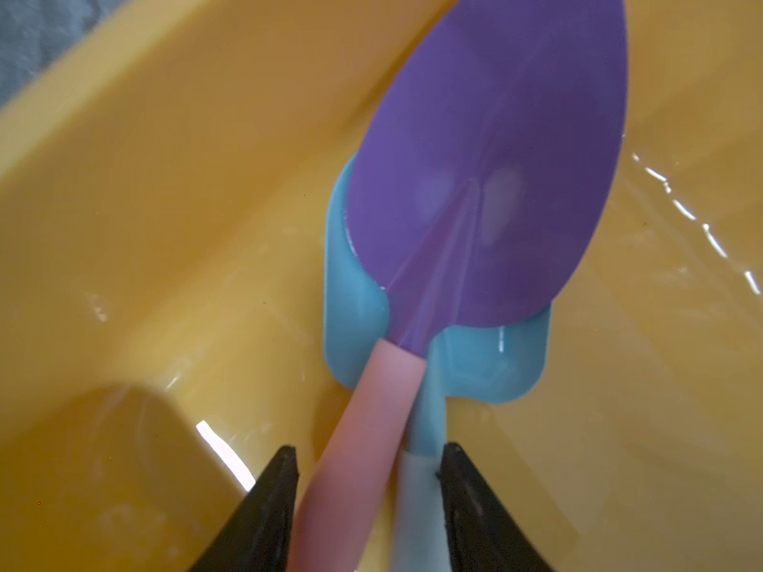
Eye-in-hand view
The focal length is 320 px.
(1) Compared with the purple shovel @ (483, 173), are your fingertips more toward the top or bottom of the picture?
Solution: bottom
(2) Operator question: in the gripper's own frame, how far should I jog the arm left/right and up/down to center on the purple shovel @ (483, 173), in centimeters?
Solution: right 3.1 cm, up 7.2 cm
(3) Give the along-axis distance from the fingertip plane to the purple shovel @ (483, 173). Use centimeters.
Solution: 3.9 cm
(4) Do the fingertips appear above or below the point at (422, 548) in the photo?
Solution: above
